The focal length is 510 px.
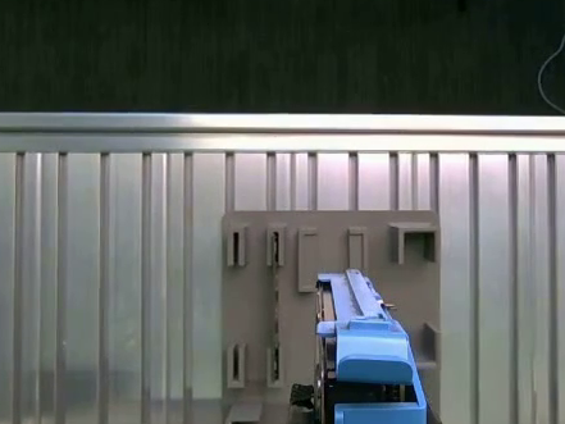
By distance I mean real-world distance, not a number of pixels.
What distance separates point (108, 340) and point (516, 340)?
0.397 meters

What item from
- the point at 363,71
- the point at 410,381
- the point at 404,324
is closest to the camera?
the point at 410,381

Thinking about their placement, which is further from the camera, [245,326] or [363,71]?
[363,71]

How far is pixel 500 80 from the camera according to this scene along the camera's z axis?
127.9 centimetres

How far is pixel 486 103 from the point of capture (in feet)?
4.203

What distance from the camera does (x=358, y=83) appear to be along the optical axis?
1.288 meters

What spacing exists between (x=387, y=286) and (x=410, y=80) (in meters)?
0.937

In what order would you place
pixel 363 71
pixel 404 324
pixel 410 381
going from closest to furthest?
1. pixel 410 381
2. pixel 404 324
3. pixel 363 71

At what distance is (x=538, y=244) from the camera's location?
484mm

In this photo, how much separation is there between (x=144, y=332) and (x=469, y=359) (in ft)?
1.037

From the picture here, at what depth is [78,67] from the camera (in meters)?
1.313

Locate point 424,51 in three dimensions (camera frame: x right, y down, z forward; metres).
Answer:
(0.372, -0.420, 1.283)

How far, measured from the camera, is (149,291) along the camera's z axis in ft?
1.633

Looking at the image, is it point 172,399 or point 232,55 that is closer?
point 172,399

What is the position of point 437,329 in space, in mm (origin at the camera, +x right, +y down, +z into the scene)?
(142, 108, 456)

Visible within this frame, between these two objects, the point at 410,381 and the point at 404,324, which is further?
the point at 404,324

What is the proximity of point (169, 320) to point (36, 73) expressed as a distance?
1.070 m

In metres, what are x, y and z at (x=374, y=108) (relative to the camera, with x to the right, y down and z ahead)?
(0.239, -0.269, 1.288)

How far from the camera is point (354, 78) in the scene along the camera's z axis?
4.226ft

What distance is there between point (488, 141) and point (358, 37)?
35.07 inches

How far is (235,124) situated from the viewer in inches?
19.36

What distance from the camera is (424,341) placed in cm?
46.9

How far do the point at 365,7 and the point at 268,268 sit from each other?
1.020 metres
